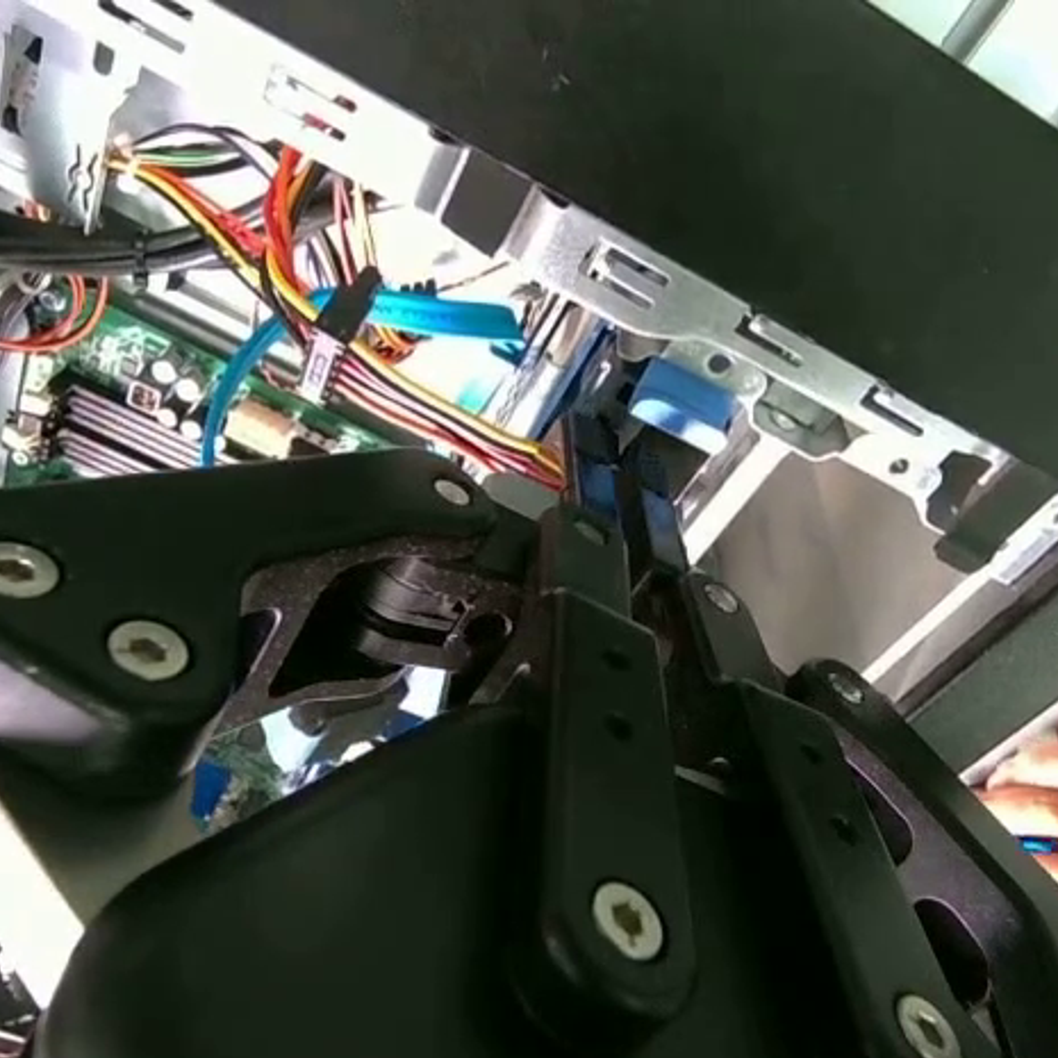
> Edge to edge, how wide is the disk?
About 10mm.
> What does the disk measure lengthwise?
around 17mm
